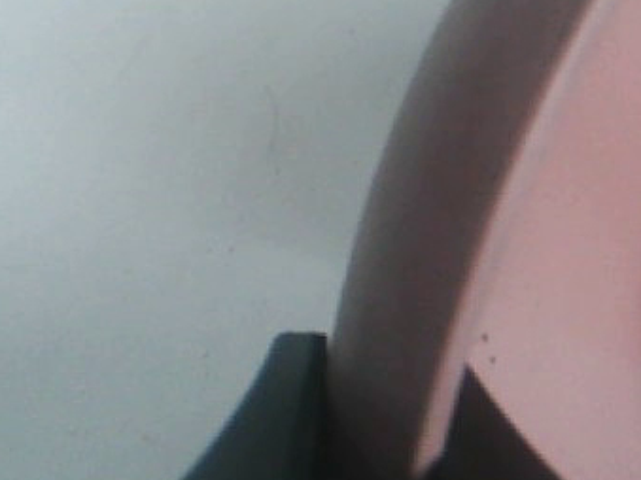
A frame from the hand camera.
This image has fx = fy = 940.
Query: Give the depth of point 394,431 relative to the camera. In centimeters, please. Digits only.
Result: 9
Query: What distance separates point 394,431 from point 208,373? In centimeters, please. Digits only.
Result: 21
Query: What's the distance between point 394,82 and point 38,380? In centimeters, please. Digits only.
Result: 14
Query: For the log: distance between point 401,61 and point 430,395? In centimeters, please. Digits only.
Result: 23
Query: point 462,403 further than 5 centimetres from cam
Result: Yes.
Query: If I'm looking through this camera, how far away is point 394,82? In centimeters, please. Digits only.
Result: 30
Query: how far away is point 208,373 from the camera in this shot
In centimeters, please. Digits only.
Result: 29
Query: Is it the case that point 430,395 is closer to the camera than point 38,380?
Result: Yes.
